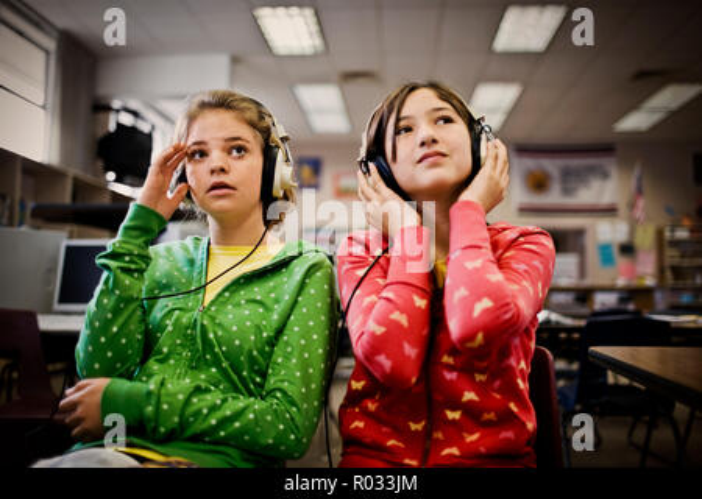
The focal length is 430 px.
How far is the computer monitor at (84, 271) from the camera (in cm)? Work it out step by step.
Edges: (88, 239), (68, 313)
True size ≈ 37.5 cm
Size in the image = sqrt((88 - 68)^2 + (313 - 239)^2) = 77 px
Depth = focal length * true size / size in the image = 430 * 37.5 / 77 = 209.4 cm
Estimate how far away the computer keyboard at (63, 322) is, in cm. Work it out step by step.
Edges: (37, 322), (83, 322)
True size ≈ 19.2 cm
Size in the image = 83 - 37 = 46 px
Depth = focal length * true size / size in the image = 430 * 19.2 / 46 = 179.5 cm
